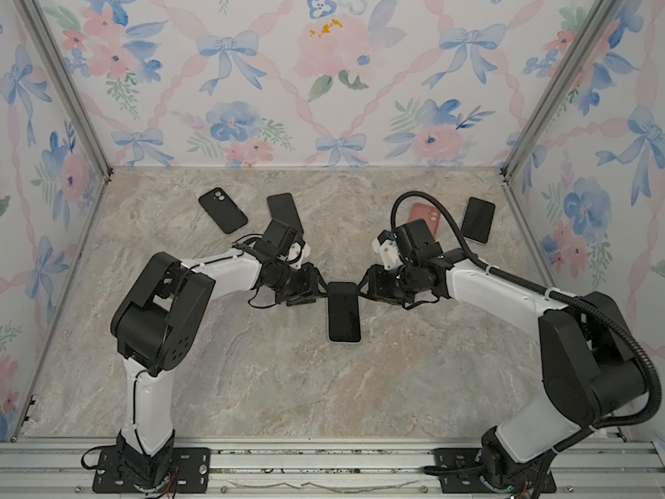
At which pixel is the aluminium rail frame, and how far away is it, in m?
(255, 485), 0.746 m
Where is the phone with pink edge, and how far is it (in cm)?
(277, 204), 115.6 cm
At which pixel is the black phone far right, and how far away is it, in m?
(476, 222), 1.115 m
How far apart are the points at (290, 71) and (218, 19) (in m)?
0.206
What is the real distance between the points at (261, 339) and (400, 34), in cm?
74.9
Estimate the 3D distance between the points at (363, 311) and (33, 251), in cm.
73.8
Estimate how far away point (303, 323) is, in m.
0.939
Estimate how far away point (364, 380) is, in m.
0.862
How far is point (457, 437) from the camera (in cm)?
80.5
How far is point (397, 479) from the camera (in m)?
0.757
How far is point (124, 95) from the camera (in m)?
1.077
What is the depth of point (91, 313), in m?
0.955
